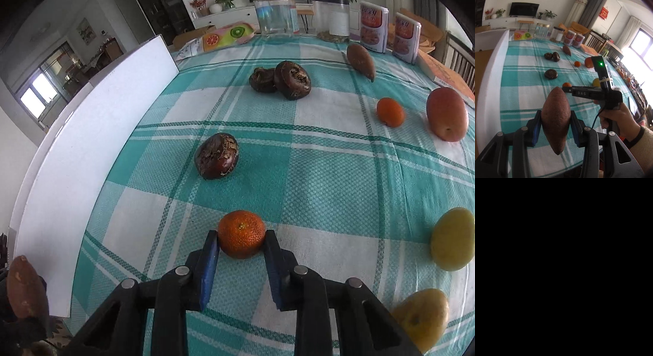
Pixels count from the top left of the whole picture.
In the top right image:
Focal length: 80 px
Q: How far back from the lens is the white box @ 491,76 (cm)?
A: 11.0
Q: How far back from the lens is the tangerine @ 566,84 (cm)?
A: 27.6
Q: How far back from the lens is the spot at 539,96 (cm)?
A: 23.6
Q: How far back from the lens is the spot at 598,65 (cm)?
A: 17.3
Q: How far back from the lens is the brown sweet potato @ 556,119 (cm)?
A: 9.3
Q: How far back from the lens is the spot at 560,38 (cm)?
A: 54.0
